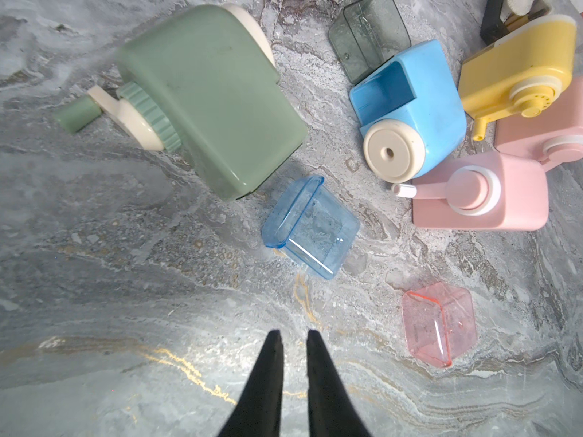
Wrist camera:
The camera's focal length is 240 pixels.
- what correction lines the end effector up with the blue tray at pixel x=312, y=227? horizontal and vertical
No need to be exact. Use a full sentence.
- The lateral and vertical move bringing the gripper in line with the blue tray at pixel x=312, y=227 is 11 mm to the right and 5 mm up.
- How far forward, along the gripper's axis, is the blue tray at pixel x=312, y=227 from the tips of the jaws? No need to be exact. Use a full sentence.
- To be level with the blue tray at pixel x=312, y=227, the gripper must still advance 75 mm.
